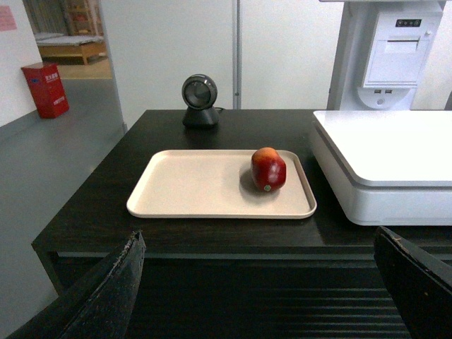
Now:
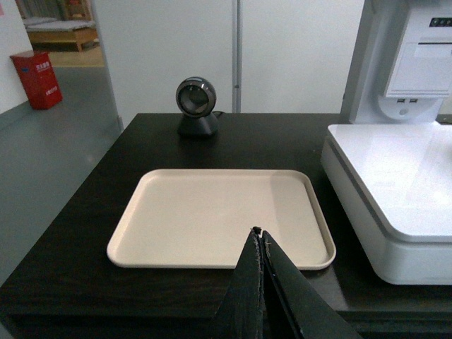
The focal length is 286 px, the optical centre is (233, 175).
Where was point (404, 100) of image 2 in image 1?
[380, 91]
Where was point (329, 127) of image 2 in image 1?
[315, 112]
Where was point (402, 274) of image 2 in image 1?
[368, 215]
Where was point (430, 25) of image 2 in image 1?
[396, 26]
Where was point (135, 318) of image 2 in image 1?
[151, 254]
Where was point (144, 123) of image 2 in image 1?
[152, 117]
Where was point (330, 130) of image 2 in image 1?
[316, 115]
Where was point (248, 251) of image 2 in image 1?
on the gripper
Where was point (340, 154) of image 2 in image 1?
[322, 131]
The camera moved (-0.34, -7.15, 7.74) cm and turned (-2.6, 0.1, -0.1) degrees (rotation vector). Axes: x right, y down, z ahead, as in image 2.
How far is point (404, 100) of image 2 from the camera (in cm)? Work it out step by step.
Match in image 1: (380, 91)
Lens distortion: small
Corrected for the turn = (380, 91) rotated by (2.6, -0.1, 0.1) degrees = (382, 77)
Parallax in y = 77 − 100 = -23 px
Pixels from centre = 77 − 175 = -98 px
Depth = (focal length × move down − pixels from centre × move ahead) ÷ parallax = (286 × (-7.15) − (-98) × 7.74) ÷ (-23) = (-2044.9 − (-758.52)) ÷ (-23) = -1286.38 ÷ (-23) = 55.9 cm
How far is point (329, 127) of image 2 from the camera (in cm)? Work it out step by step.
Match in image 1: (315, 112)
Lens distortion: small
Corrected for the turn = (315, 112) rotated by (2.6, -0.1, 0.1) degrees = (315, 98)
Parallax in y = 98 − 127 = -29 px
Pixels from centre = 98 − 175 = -77 px
Depth = (focal length × move down − pixels from centre × move ahead) ÷ parallax = (286 × (-7.15) − (-77) × 7.74) ÷ (-29) = (-2044.9 − (-595.98)) ÷ (-29) = -1448.92 ÷ (-29) = 50.0 cm
